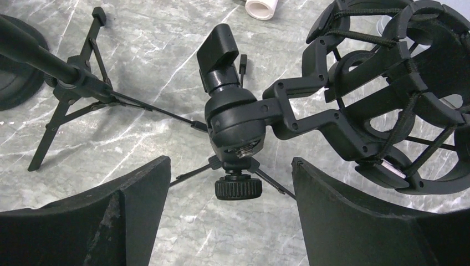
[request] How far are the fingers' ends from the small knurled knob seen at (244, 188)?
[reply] It's 1.7 inches.
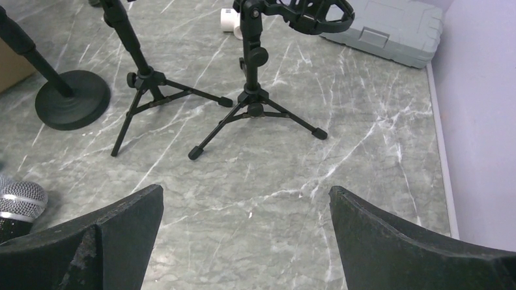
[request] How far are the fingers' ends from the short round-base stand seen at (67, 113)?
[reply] It's 15.7 inches.
